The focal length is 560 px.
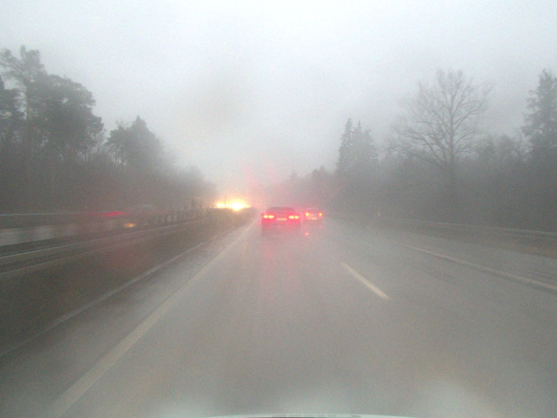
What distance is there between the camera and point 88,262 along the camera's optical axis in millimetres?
10683

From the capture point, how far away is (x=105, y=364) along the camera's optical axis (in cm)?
551

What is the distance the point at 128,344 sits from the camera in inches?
248

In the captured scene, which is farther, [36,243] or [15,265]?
[36,243]

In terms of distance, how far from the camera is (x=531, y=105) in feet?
62.1

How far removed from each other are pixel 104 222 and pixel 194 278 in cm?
274

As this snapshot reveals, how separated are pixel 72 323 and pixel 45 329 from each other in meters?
0.85

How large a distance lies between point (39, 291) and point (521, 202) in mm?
16431

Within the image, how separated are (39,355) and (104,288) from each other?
10.6 feet

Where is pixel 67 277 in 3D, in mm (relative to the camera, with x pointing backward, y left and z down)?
(-9252, 3457, 1060)

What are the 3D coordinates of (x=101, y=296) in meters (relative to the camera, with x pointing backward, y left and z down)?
(-8.47, 2.66, 1.25)

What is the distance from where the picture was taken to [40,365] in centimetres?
555

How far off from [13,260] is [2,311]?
71.9 inches

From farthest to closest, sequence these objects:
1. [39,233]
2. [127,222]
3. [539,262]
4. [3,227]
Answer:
[539,262], [127,222], [39,233], [3,227]

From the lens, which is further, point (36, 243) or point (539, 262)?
point (539, 262)

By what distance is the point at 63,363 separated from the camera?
565cm

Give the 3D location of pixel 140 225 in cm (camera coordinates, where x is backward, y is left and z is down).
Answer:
(-1686, 413, 47)

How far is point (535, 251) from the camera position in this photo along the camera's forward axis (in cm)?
1901

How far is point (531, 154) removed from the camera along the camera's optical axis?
1902cm

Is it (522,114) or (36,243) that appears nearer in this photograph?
(36,243)

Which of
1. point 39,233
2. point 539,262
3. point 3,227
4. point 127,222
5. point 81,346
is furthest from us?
point 539,262

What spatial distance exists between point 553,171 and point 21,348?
58.6ft

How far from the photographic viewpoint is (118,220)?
47.8 feet
